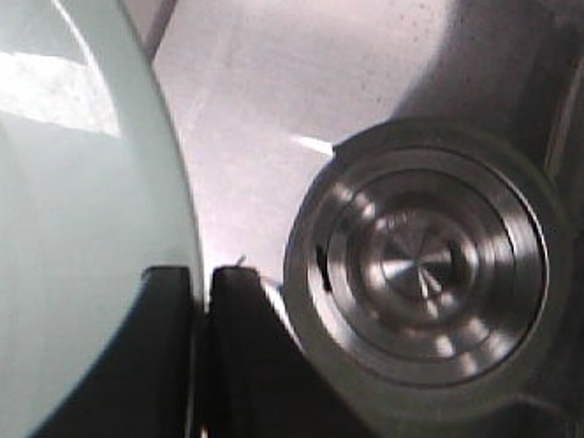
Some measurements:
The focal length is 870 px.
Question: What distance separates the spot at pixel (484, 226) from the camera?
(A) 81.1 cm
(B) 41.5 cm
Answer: (B) 41.5 cm

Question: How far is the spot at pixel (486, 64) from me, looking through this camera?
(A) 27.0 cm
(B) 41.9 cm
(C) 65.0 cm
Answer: (B) 41.9 cm

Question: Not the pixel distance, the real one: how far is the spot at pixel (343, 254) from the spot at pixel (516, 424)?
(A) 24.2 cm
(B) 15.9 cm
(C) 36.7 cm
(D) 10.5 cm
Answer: (D) 10.5 cm

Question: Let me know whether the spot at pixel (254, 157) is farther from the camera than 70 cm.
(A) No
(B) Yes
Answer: (A) No

